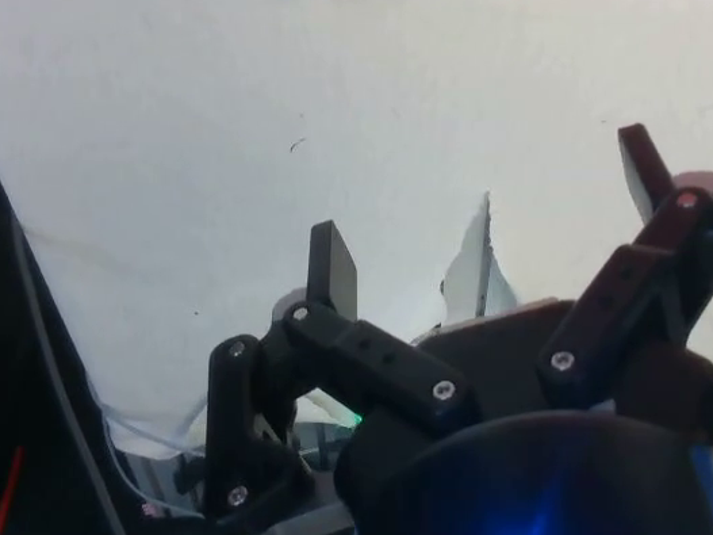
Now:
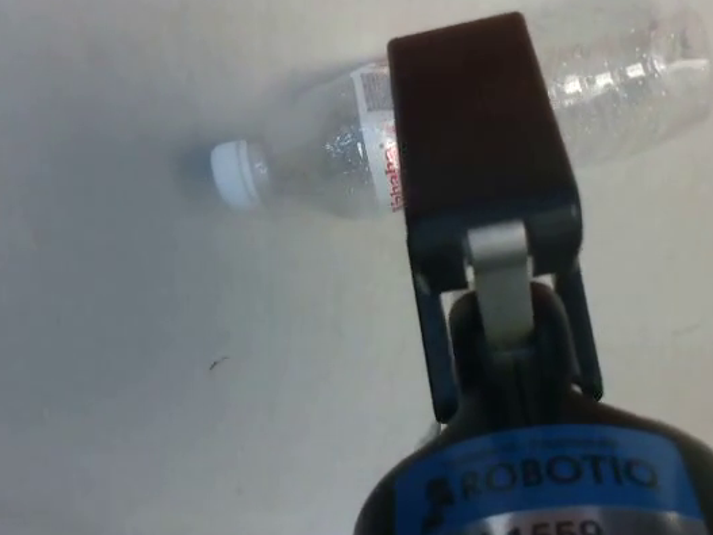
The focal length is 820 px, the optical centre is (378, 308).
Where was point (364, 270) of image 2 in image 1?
[415, 53]
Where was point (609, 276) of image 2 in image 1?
[636, 54]
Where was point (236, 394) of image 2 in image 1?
[312, 174]
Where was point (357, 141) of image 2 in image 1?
out of view
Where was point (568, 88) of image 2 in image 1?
out of view
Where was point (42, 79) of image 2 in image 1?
out of view
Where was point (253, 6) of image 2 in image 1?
out of view
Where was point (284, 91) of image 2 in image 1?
out of view
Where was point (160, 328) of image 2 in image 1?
[247, 111]
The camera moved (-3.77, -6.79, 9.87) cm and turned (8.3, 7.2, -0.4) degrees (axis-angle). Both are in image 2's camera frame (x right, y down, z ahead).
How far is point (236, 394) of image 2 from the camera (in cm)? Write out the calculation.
In image 1: (312, 174)
Lens distortion: small
Corrected for the turn = (312, 174) rotated by (-8.3, -7.2, 0.4) degrees = (209, 292)
Parallax in y = 292 − 394 = -102 px
Pixels from centre = 292 − 308 = -16 px
Depth = (focal length × move down − pixels from centre × move ahead) ÷ parallax = (820 × (-6.79) − (-16) × 9.87) ÷ (-102) = (-5567.8 − (-157.92)) ÷ (-102) = -5409.88 ÷ (-102) = 53.0 cm
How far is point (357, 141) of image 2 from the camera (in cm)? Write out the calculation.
In image 1: out of view, so can't triangulate
Depth by eye ≈ 36.0 cm
